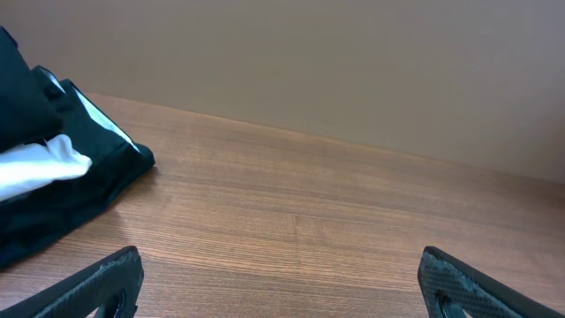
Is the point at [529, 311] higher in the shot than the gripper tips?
no
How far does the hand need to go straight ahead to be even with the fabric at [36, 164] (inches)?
5.7 inches
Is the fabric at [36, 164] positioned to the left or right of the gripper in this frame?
left
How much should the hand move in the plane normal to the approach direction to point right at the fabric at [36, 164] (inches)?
8.3 inches left; 1.5 inches down
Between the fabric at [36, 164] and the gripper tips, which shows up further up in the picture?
the fabric at [36, 164]
